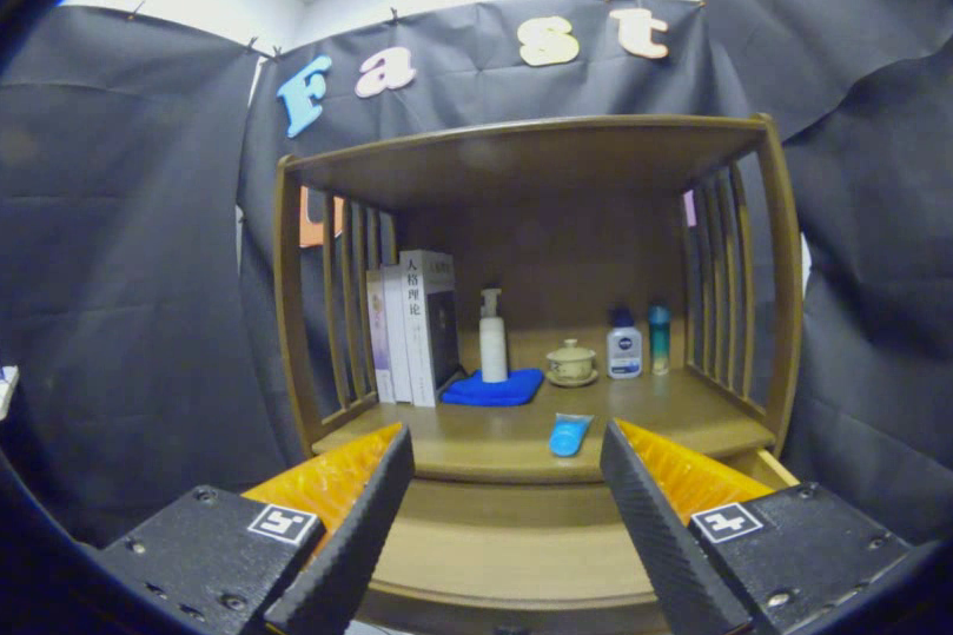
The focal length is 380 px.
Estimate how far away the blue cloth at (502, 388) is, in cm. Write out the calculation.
True size ≈ 15.7 cm
Endpoints: (443, 393), (540, 385)
Size in the image = √((540 - 443)² + (393 - 385)²) = 97 px
Depth = focal length × true size / size in the image = 380 × 15.7 / 97 = 61.5 cm
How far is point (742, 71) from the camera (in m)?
0.793
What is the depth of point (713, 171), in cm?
48.9
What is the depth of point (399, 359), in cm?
55.3
